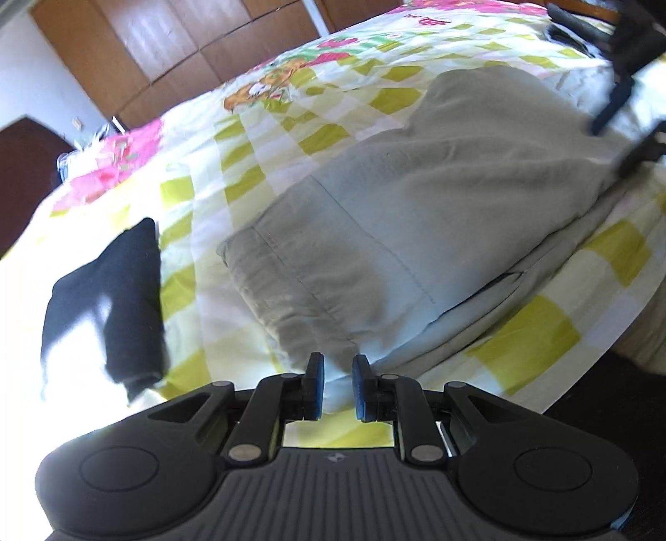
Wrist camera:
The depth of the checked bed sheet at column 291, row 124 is 43 centimeters.
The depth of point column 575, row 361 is 12 centimeters.
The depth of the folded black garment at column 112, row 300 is 27 centimeters.
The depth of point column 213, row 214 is 35 centimeters.
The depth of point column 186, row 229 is 36 centimeters.
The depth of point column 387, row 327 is 18 centimeters.
